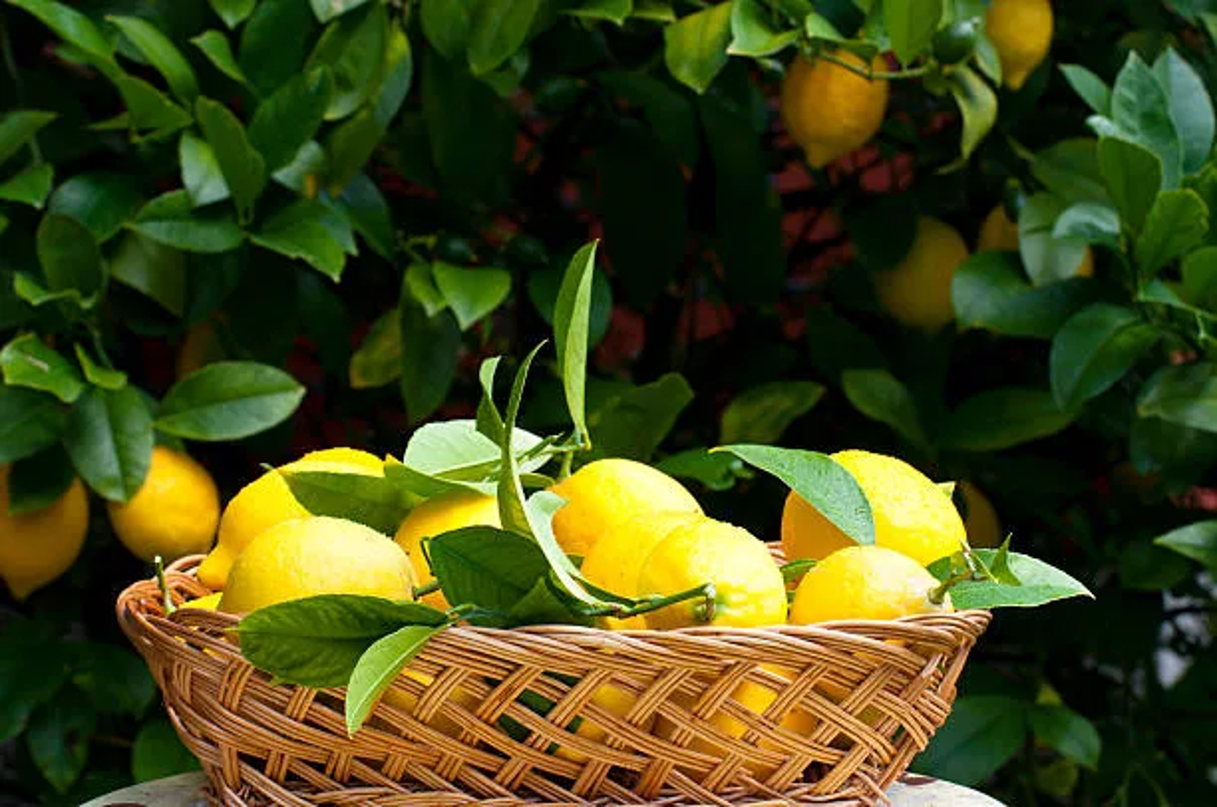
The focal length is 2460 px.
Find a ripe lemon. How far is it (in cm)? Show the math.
Position in the image: (317, 565)
Opposite edges: (229, 575), (406, 557)
Apparent span = sqrt((406 - 229)^2 + (575 - 557)^2) = 178 px
True span ≈ 7.7 cm
Distance = focal length * true span / apparent span = 2460 * 7.7 / 178 = 106.4 cm
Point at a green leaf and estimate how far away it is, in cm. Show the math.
Position in the image: (325, 635)
Opposite edges: (241, 650), (442, 613)
Apparent span = sqrt((442 - 241)^2 + (650 - 613)^2) = 204 px
True span ≈ 8.4 cm
Distance = focal length * true span / apparent span = 2460 * 8.4 / 204 = 101.3 cm
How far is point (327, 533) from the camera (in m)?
1.069
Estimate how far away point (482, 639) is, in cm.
100.0
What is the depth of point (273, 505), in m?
1.187
